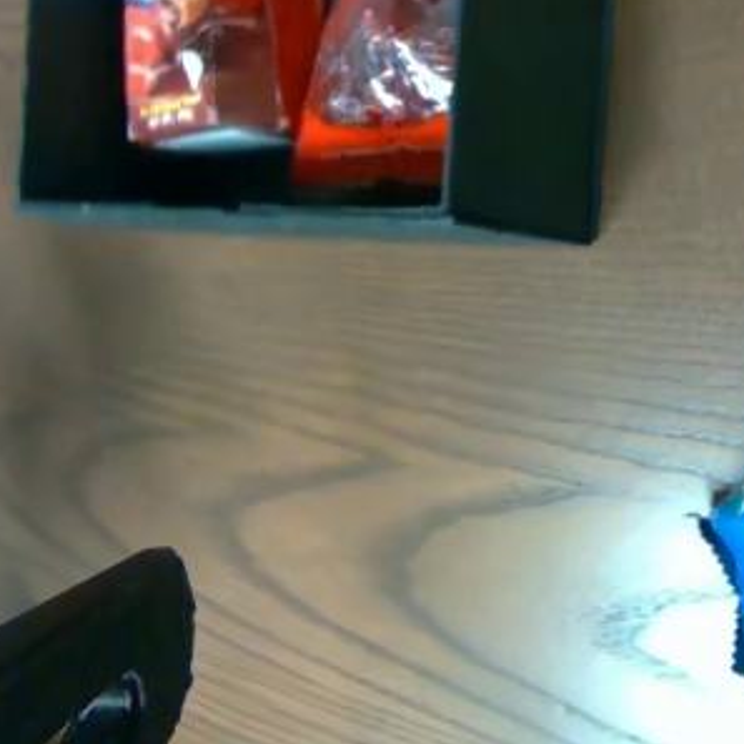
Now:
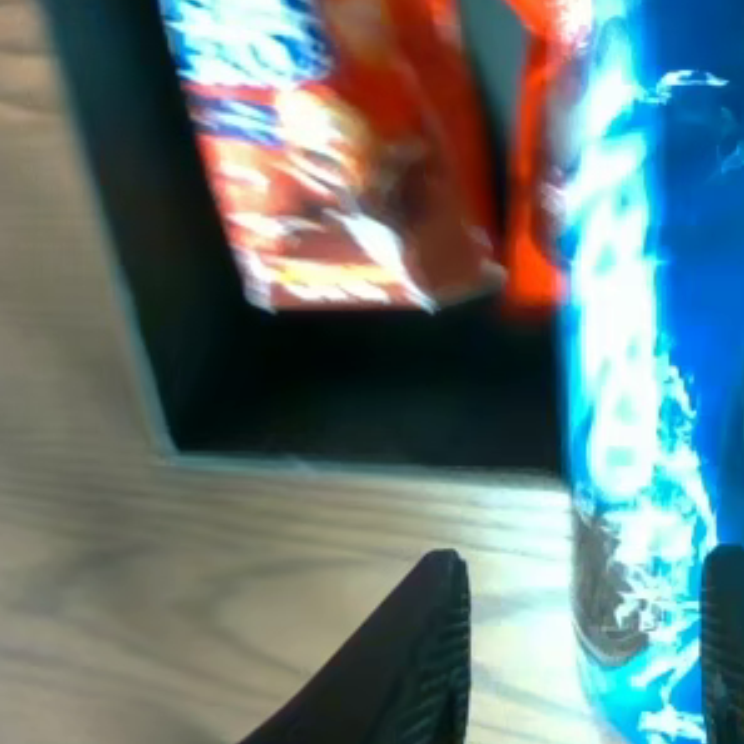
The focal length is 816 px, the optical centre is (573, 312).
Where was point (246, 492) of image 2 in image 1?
[128, 359]
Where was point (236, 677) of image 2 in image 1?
[72, 544]
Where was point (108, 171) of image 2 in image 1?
[48, 2]
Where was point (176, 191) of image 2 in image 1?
[96, 38]
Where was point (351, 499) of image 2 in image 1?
[193, 370]
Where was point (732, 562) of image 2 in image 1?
on the gripper
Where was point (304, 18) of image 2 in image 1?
out of view
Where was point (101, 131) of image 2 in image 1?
out of view
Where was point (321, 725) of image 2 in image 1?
on the gripper
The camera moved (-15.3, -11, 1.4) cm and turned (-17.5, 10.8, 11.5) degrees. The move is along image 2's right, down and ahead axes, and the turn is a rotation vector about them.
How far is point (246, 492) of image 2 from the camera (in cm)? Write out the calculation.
In image 1: (128, 359)
Lens distortion: small
With the camera's turn undone = (128, 359) rotated by (17.5, -10.8, -11.5) degrees = (-110, 216)
Shift in x = -110 - 246 = -356 px
Pixels from centre = -110 - 573 = -683 px
Depth = (focal length · move right - pixels from centre · move ahead) / shift = (816 · (-15.3) - (-683) · 1.4) / (-356) = (-12484.8 - (-956.2)) / (-356) = -11528.6 / (-356) = 32.4 cm
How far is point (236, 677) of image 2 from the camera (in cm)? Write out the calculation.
In image 1: (72, 544)
Lens distortion: small
With the camera's turn undone = (72, 544) rotated by (17.5, -10.8, -11.5) degrees = (-90, 421)
Shift in x = -90 - 236 = -326 px
Pixels from centre = -90 - 573 = -663 px
Depth = (focal length · move right - pixels from centre · move ahead) / shift = (816 · (-15.3) - (-663) · 1.4) / (-326) = (-12484.8 - (-928.2)) / (-326) = -11556.6 / (-326) = 35.4 cm
